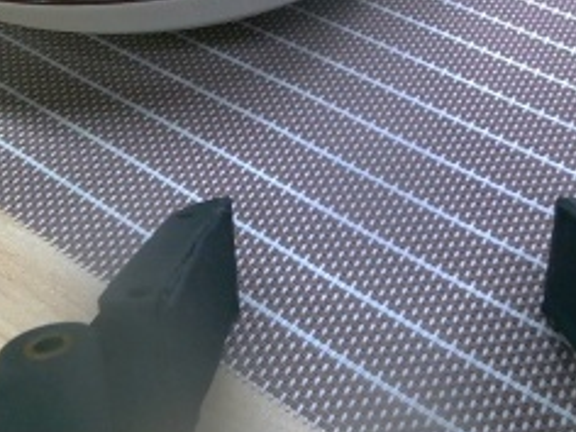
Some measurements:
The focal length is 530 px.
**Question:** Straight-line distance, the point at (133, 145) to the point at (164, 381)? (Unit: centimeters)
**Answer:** 7.7

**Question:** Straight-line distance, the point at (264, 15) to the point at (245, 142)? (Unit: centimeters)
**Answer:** 4.5

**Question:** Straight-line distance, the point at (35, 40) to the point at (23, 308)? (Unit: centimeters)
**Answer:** 8.0

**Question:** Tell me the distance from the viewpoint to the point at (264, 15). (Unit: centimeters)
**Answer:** 15.1

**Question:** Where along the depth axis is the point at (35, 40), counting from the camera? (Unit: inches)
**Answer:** 6.1

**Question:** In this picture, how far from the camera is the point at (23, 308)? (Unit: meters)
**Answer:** 0.114

